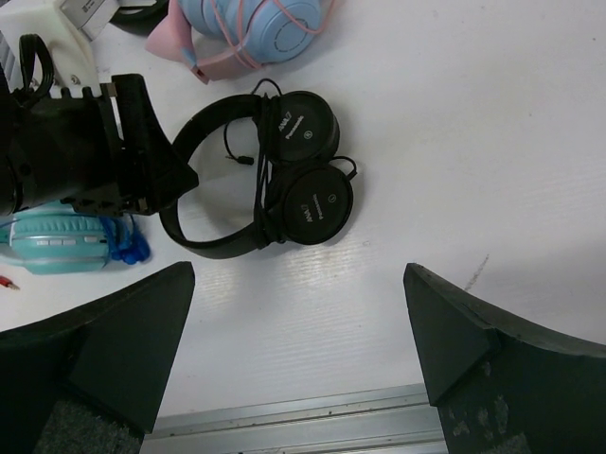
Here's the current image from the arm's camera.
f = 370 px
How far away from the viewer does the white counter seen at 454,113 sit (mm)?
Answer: 304
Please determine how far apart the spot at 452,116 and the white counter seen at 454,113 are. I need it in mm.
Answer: 3
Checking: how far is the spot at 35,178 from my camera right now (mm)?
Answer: 206
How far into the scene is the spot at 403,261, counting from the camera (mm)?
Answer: 306
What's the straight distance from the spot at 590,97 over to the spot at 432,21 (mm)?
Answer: 138
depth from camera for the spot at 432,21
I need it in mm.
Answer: 316
